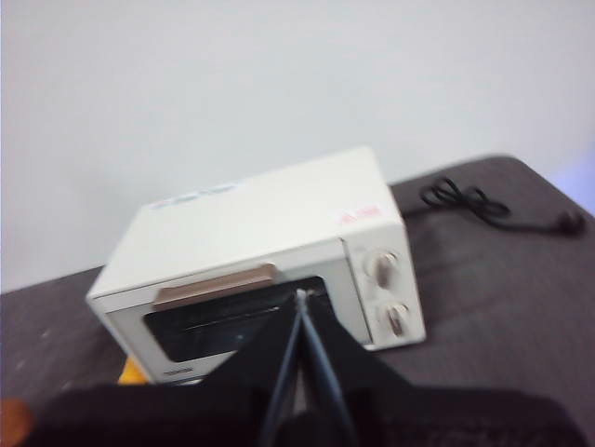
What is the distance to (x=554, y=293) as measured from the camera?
56.0 cm

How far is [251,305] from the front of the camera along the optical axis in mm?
493

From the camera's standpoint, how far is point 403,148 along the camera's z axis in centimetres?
87.3

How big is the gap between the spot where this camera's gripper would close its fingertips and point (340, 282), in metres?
0.344

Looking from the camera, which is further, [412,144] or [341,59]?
[412,144]

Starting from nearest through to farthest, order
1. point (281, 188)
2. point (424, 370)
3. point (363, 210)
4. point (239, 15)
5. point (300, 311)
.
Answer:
point (300, 311)
point (363, 210)
point (424, 370)
point (281, 188)
point (239, 15)

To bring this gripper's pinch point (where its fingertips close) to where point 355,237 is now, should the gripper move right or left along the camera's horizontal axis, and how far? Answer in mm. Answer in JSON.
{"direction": "right", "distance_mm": 53}

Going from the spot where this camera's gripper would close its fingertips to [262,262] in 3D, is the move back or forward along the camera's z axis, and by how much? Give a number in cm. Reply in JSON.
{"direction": "forward", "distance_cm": 31.9}

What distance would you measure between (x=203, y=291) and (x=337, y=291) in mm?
150

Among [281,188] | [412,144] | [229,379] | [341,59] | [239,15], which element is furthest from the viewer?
[412,144]

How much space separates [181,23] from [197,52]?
0.050 meters

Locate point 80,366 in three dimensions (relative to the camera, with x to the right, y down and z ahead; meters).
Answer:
(-0.363, 0.234, 0.681)

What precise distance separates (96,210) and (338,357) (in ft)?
2.973

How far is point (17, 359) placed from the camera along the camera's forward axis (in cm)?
73.5

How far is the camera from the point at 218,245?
48.6 cm

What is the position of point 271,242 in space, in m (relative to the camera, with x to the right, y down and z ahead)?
(-0.036, 0.023, 0.461)

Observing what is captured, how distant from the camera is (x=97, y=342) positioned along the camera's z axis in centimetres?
72.2

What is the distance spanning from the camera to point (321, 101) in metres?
0.802

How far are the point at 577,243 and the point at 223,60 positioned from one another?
64.6 centimetres

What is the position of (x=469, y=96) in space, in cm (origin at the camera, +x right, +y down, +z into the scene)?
(32.2, -24.7, 82.7)

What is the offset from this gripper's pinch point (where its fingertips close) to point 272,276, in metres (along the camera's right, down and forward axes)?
(-0.034, 0.032, 0.311)

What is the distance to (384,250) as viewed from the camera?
44.6cm

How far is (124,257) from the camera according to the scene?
1.721 feet

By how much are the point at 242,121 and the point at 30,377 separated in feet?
1.870

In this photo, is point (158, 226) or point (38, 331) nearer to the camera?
point (158, 226)

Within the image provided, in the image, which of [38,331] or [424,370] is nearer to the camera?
[424,370]

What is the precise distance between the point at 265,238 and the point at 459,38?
1.853 feet
